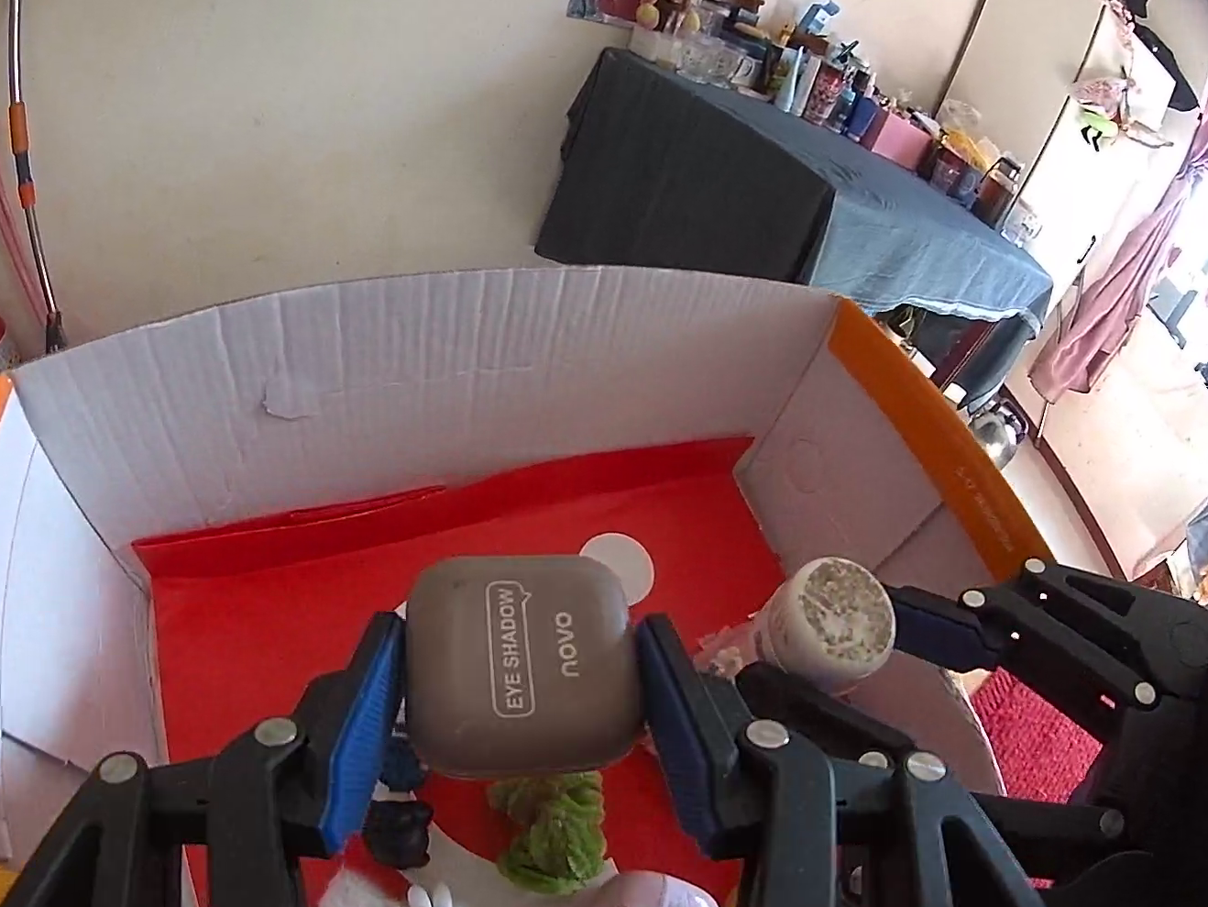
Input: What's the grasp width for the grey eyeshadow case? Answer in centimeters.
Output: approx. 4.6cm
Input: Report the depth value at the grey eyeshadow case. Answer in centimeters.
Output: approx. 10.6cm
